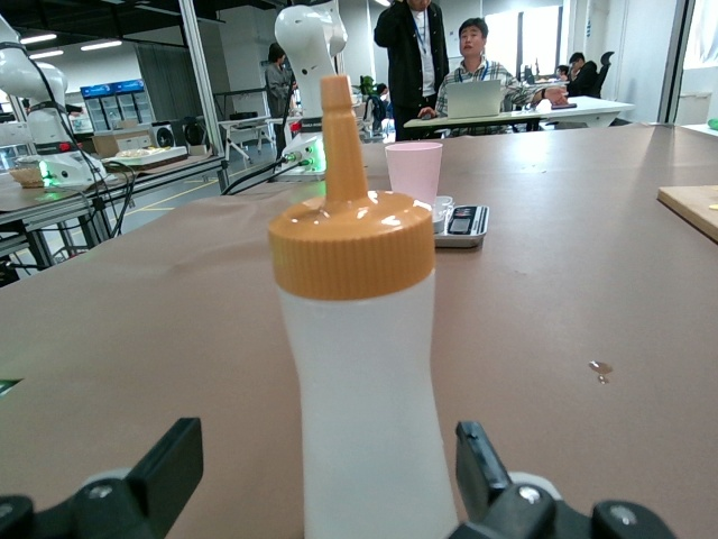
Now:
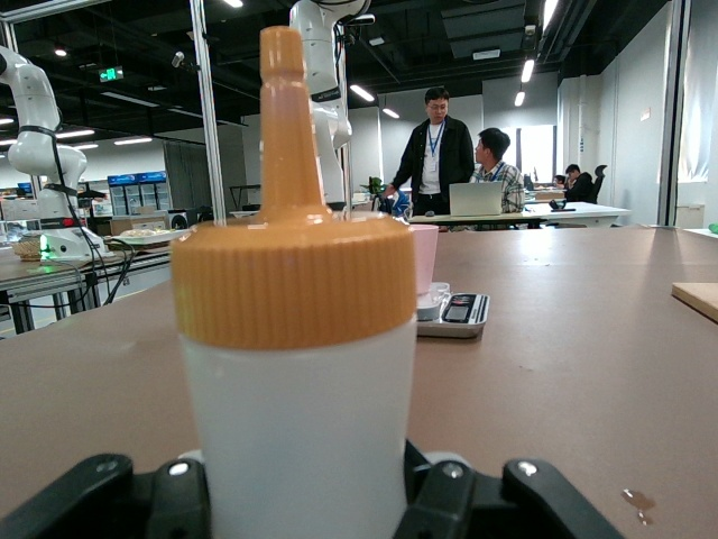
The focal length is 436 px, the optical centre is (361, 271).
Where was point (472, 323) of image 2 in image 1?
[474, 235]
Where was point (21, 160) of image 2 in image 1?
[8, 81]
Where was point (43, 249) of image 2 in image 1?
[44, 176]
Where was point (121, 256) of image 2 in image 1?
[123, 179]
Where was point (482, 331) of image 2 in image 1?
[483, 241]
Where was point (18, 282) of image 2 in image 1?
[31, 211]
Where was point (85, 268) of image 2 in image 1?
[90, 193]
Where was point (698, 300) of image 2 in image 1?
[679, 204]
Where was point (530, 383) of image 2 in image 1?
[523, 285]
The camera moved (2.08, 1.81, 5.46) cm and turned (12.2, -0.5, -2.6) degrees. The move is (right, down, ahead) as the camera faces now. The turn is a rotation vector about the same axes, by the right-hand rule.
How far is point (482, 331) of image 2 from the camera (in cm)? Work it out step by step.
In image 1: (483, 241)
Lens distortion: small
Without the rotation = (483, 241) rotated by (-12.2, 0.5, 2.6) degrees = (487, 340)
Disparity in y = 340 − 331 = 9 px, too small to triangulate
Estimated depth ≈ 50.7 cm
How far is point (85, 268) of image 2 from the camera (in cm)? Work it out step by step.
In image 1: (90, 193)
Lens distortion: small
Without the rotation = (90, 193) rotated by (-12.2, 0.5, 2.6) degrees = (102, 275)
Disparity in x = 102 − 85 = 17 px
Pixels from centre = 102 − 361 = -259 px
Depth = (focal length × move right − pixels from centre × move ahead) ÷ disparity = (436 × 2.08 − (-259) × 5.46) ÷ 17 = (906.88 − (-1414.14)) ÷ 17 = 2321.02 ÷ 17 = 136.5 cm
